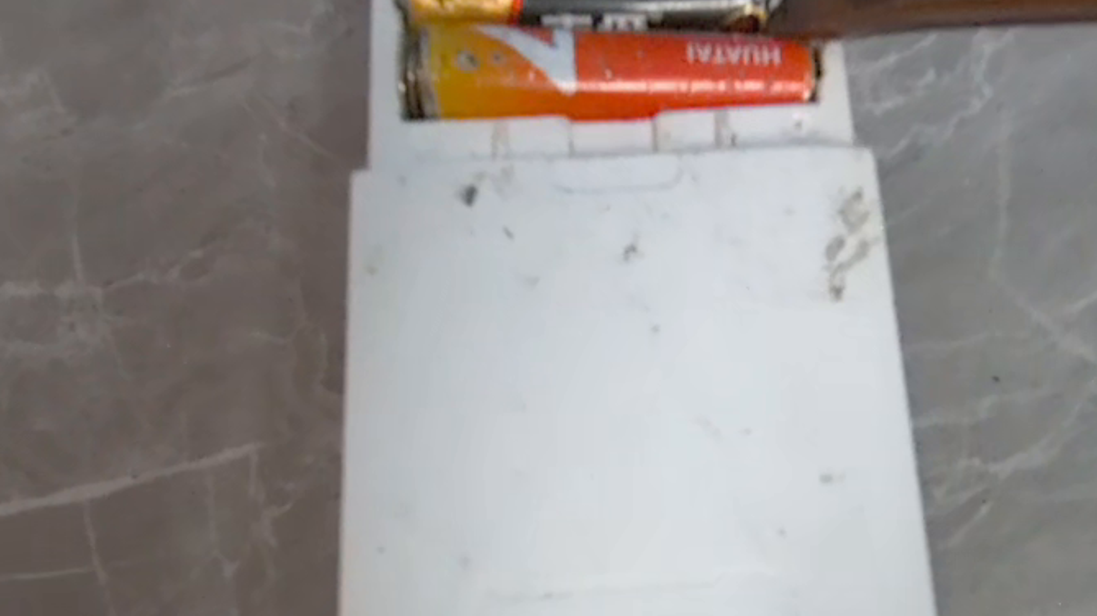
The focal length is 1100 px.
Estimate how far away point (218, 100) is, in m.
0.163
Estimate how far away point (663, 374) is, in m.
0.104
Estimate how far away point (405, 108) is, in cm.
11.8
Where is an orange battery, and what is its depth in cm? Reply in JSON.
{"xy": [477, 67], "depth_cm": 11.8}
